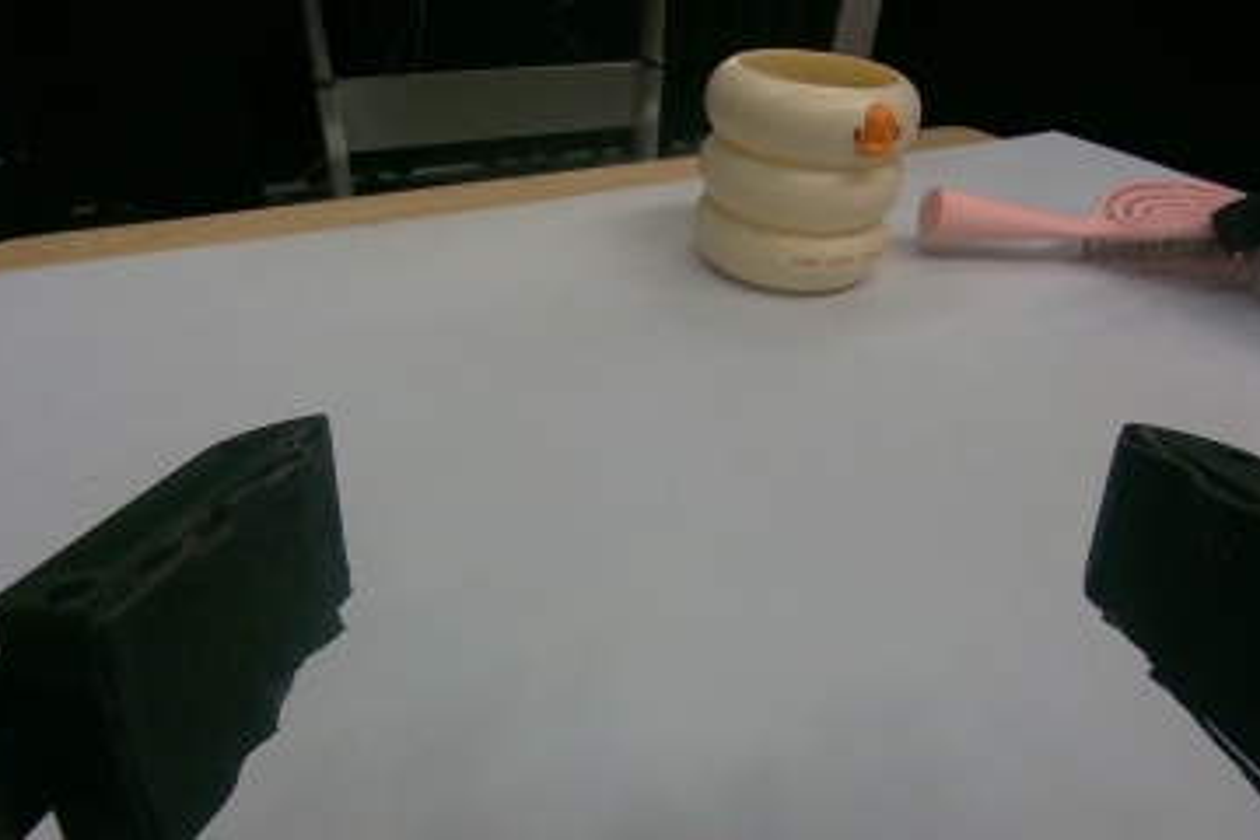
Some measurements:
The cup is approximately 9.6cm in width.
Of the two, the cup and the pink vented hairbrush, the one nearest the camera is the cup.
